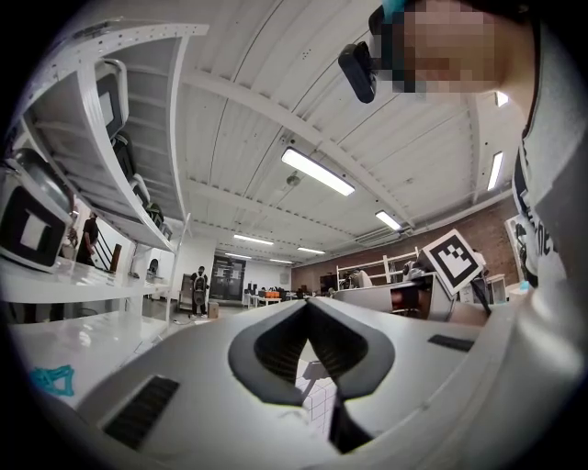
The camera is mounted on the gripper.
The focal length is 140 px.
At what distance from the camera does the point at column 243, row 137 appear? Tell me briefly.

Depth: 1.49 metres.

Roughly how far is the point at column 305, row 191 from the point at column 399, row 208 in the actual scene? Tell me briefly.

Approximately 2.08 metres.

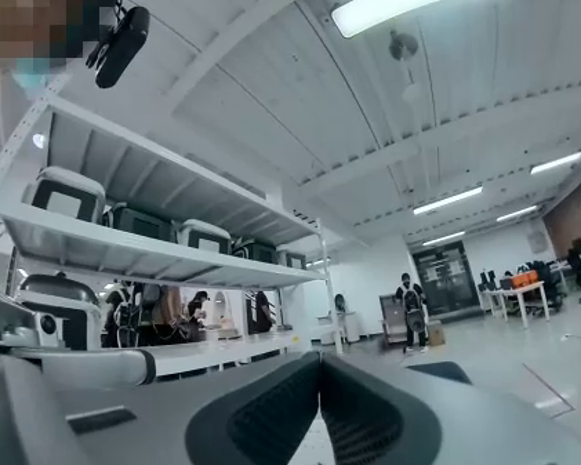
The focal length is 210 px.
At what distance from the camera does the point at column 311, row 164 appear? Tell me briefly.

Depth: 2.48 metres.

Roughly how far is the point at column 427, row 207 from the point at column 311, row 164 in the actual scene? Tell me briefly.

Approximately 1.92 metres.

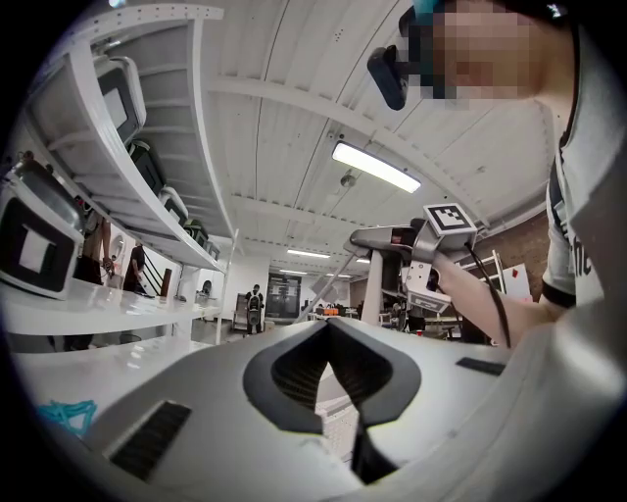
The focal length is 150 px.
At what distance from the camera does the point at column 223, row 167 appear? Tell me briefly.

Depth: 1.72 metres.

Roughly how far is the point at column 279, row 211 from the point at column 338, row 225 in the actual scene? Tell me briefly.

Approximately 1.20 metres.

